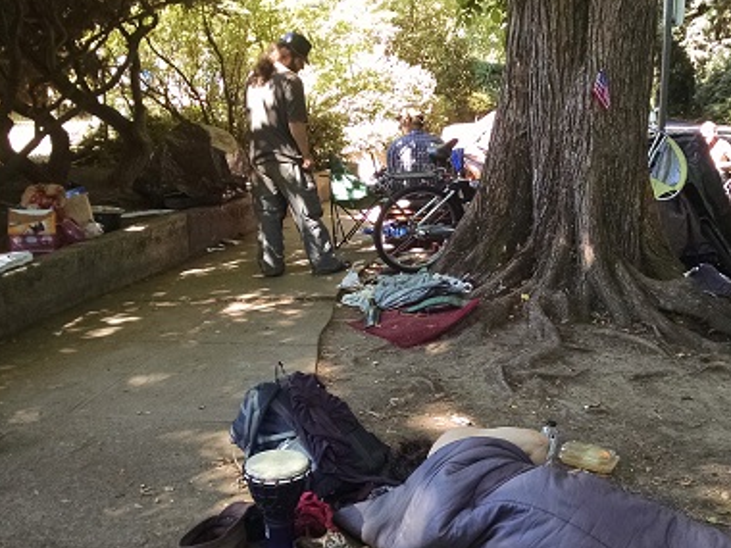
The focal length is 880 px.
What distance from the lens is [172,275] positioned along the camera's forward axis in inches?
315

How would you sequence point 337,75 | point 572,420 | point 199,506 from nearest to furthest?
point 199,506
point 572,420
point 337,75

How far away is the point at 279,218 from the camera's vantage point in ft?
25.3

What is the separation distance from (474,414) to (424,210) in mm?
3899

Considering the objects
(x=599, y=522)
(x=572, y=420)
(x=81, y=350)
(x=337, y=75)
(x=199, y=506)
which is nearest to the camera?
(x=599, y=522)

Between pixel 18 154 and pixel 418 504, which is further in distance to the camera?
pixel 18 154

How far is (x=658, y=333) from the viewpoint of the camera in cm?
541

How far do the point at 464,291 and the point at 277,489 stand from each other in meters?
3.36

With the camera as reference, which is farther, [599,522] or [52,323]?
[52,323]

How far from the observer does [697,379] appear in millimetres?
4883

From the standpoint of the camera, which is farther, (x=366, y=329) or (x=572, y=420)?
(x=366, y=329)

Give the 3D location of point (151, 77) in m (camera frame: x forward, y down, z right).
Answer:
(12.61, -2.73, -2.96)

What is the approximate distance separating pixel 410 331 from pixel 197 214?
394cm

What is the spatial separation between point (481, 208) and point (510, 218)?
0.82 ft

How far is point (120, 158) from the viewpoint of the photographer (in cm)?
1123

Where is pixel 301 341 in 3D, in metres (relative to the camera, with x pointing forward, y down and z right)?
(5.79, 0.44, -0.41)

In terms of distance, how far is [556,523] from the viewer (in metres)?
2.77

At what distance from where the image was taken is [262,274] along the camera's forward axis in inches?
308

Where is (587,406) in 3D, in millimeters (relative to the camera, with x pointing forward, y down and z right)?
(4547, 700, 1169)

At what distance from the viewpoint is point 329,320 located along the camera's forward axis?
627 cm

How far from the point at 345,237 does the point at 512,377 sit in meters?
4.55

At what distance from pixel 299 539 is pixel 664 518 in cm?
127

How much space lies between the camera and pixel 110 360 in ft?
18.2
